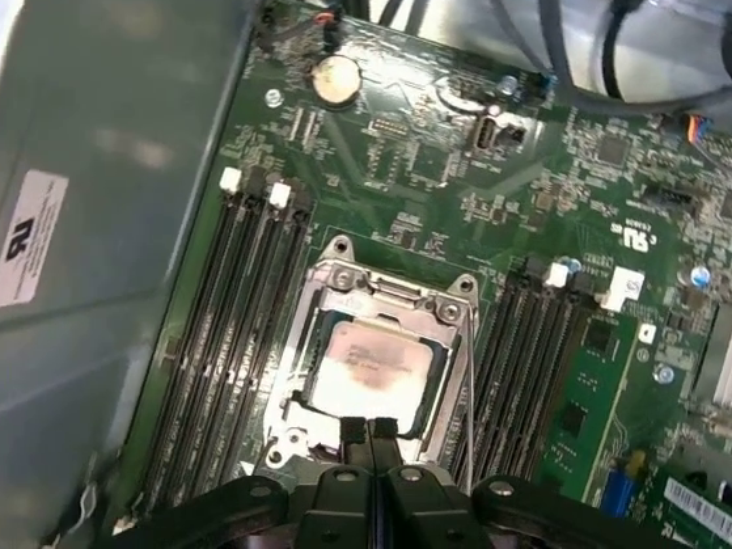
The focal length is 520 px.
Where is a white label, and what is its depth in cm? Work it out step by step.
Pixel: (26, 241)
Edge pixels: (7, 306), (48, 173)
Size in pixels = √((48 − 7)² + (306 − 173)²) = 139 px
True size ≈ 3.0 cm
Distance = focal length × true size / size in pixels = 520 × 3.0 / 139 = 11.2 cm
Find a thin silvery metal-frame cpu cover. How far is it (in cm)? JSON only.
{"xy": [384, 294], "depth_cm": 21.6}
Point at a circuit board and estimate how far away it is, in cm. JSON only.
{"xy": [447, 182], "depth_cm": 22.2}
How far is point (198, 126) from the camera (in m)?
0.198
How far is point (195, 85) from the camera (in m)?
0.182
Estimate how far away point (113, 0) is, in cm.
11.2
